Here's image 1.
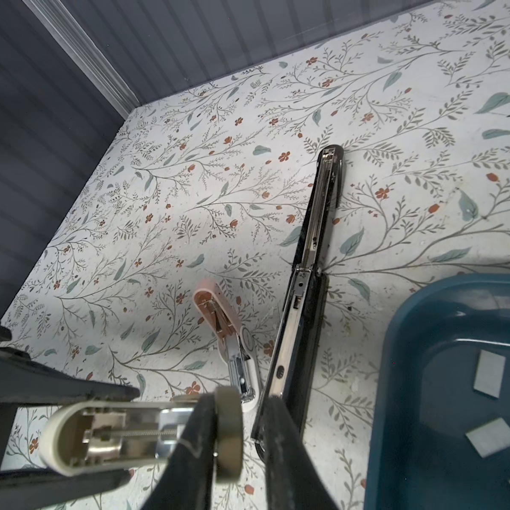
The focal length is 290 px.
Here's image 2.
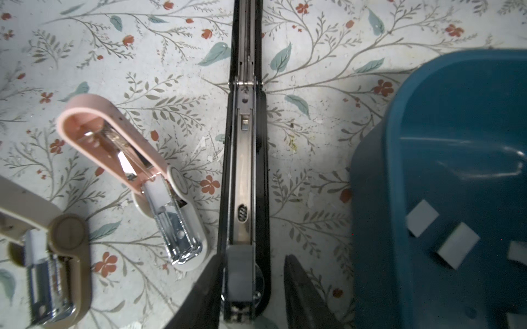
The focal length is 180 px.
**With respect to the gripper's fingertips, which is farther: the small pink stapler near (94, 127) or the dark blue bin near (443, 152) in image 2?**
the dark blue bin

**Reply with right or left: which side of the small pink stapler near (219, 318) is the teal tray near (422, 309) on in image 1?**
right

